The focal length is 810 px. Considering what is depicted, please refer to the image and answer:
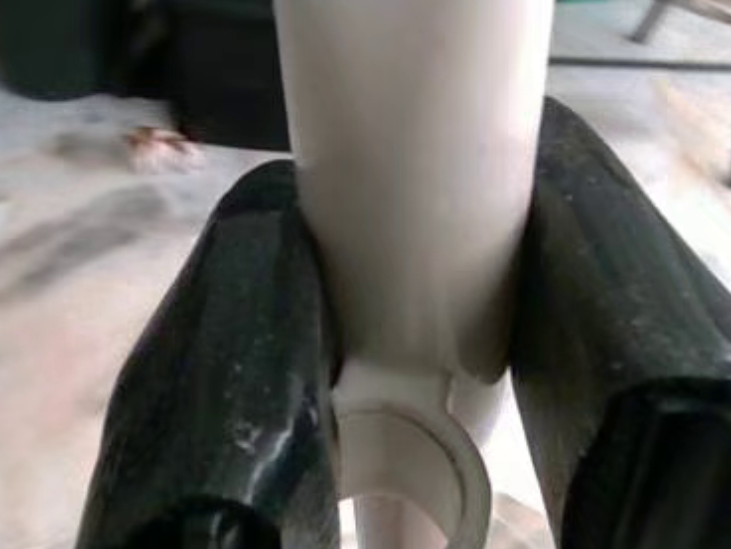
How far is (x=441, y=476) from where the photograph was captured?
80mm

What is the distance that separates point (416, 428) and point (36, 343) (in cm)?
93.7

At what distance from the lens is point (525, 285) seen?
0.075m

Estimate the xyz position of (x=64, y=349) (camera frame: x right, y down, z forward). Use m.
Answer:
(-0.348, 0.085, 0.929)

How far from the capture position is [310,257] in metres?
0.071

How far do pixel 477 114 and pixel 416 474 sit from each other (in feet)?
0.121

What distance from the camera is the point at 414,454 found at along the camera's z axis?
3.14 inches

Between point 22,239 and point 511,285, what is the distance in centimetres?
105.2

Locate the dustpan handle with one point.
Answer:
[414,26]

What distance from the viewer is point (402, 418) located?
0.078m

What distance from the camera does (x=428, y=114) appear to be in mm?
62

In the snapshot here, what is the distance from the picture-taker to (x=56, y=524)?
82.3 centimetres

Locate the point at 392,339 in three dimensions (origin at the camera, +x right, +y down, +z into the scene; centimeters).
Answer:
(0.2, 0.6, 7.6)

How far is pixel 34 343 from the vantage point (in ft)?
3.048
